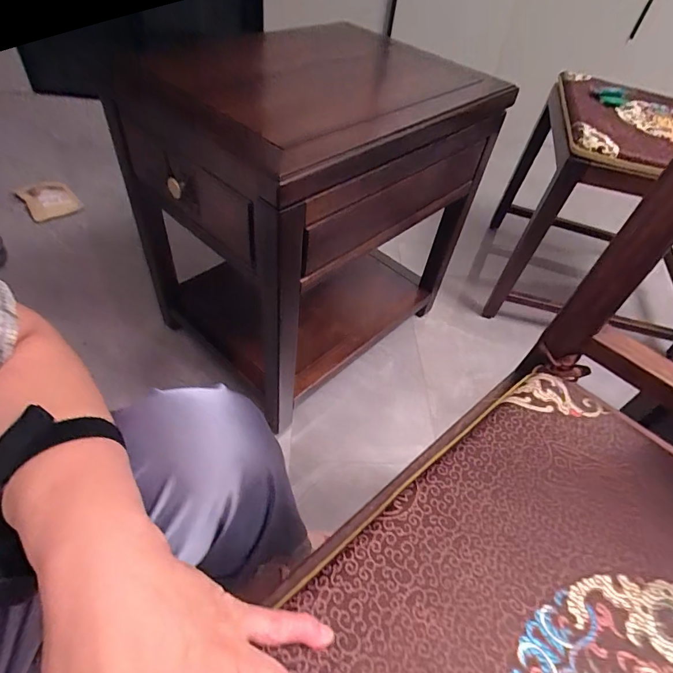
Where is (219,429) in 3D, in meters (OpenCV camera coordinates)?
(-0.088, 0.070, 0.321)

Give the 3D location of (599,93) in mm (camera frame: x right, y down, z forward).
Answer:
(638, -590, 1036)

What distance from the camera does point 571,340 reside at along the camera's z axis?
0.409 meters

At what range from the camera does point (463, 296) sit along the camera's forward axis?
56.57 inches

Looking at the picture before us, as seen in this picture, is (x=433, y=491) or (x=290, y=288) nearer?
(x=433, y=491)

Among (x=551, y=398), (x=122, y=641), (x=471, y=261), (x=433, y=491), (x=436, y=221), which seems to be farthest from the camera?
(x=471, y=261)

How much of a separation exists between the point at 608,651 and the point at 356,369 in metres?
0.759

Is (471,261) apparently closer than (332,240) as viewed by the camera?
No

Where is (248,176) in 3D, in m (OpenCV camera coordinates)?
(-0.098, -0.178, 0.474)

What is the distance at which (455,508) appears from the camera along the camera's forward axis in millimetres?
315

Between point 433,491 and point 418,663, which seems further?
point 433,491

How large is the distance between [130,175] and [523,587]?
759mm

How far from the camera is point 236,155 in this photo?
0.474 meters

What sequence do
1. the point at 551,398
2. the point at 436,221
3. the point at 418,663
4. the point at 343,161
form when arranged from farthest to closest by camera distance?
the point at 436,221 > the point at 343,161 > the point at 551,398 > the point at 418,663

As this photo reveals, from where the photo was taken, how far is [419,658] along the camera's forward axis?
252 mm

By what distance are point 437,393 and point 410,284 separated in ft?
0.993

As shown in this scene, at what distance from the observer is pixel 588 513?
12.78 inches

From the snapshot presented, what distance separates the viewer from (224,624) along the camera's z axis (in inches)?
8.76

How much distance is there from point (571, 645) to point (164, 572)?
25.0 cm

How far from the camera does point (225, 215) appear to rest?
569 mm

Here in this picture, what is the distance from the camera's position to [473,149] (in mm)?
774

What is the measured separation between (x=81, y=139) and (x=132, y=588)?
1.778 meters

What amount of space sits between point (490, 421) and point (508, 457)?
3.7 centimetres
